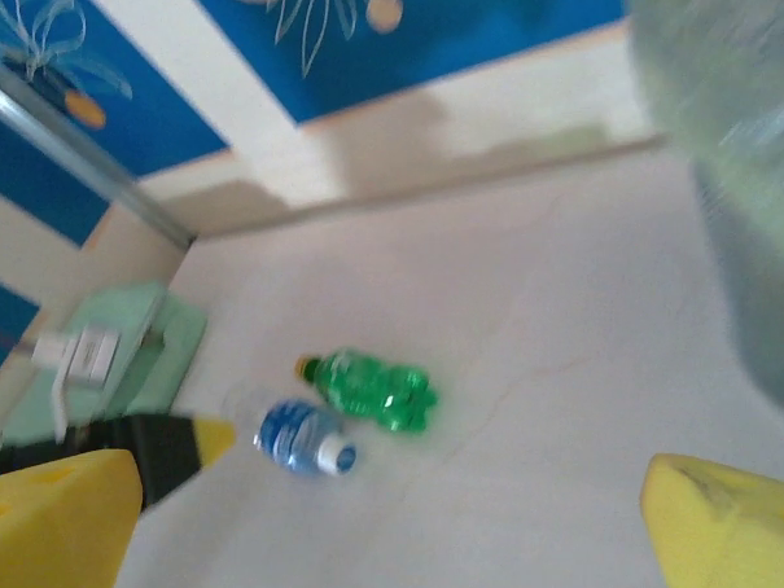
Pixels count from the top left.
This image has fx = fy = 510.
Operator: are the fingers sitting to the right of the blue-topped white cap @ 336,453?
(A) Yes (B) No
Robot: A
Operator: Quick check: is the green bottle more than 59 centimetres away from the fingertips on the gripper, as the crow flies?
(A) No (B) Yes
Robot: A
